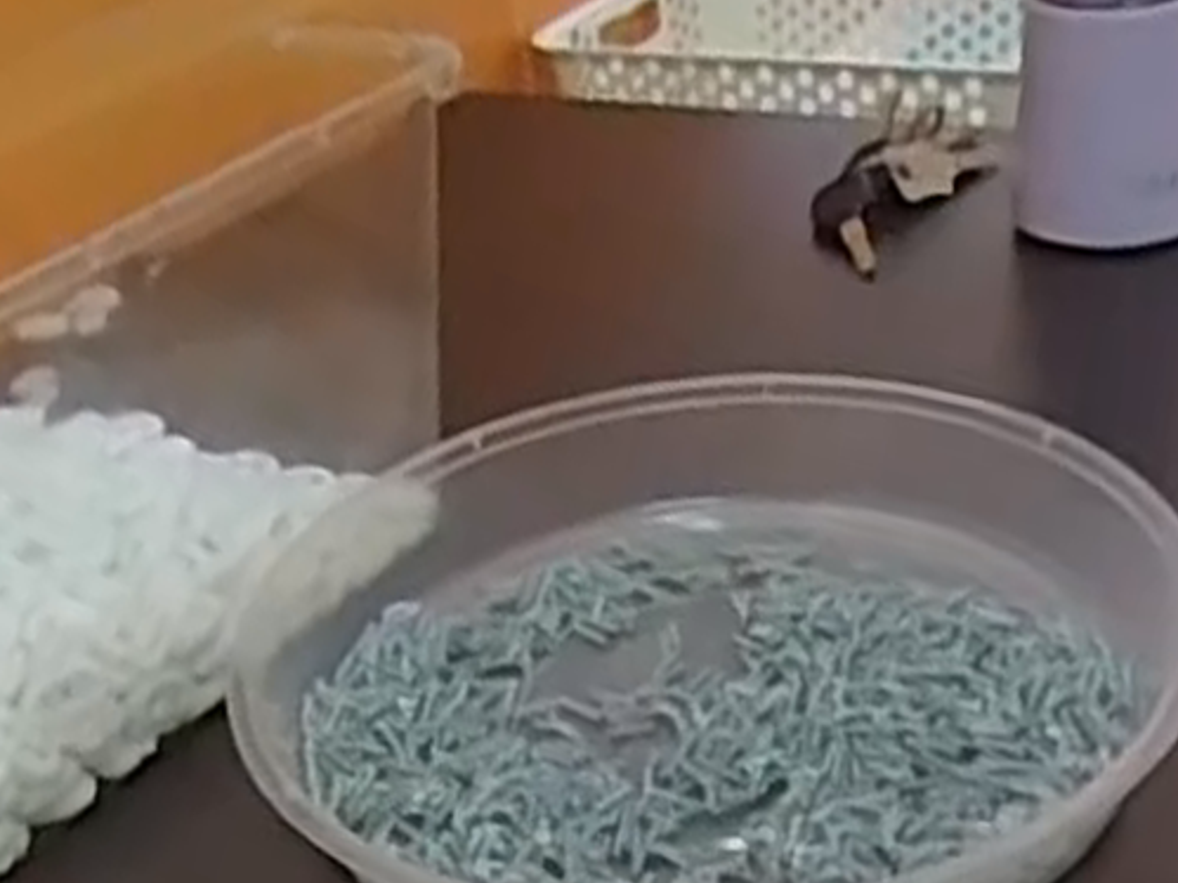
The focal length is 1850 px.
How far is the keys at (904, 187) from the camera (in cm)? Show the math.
Edges: (828, 249), (964, 127)
Physical size ≈ 7.4 cm
Size in pixels = √((964 − 828)² + (249 − 127)²) = 183 px
Depth = focal length × physical size / size in pixels = 1850 × 7.4 / 183 = 74.8 cm
